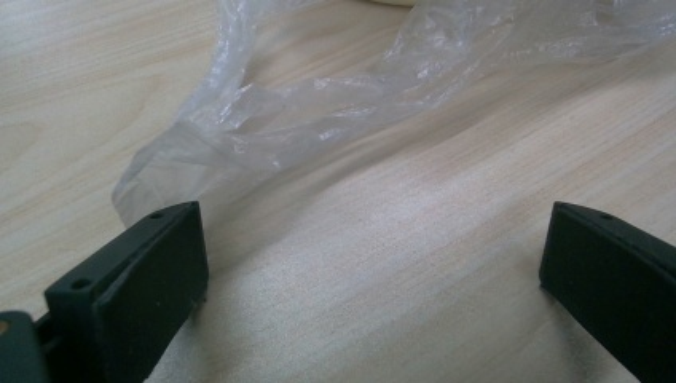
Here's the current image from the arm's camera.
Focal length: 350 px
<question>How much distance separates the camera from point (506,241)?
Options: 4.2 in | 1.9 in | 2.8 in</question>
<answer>4.2 in</answer>
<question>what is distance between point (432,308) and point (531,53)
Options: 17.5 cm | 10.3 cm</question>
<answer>10.3 cm</answer>
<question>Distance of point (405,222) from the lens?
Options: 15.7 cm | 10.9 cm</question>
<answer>10.9 cm</answer>
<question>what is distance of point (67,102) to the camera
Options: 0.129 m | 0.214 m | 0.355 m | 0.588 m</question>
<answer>0.129 m</answer>
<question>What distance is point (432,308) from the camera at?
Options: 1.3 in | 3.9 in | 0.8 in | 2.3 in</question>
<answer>3.9 in</answer>
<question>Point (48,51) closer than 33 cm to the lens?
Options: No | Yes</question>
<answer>Yes</answer>
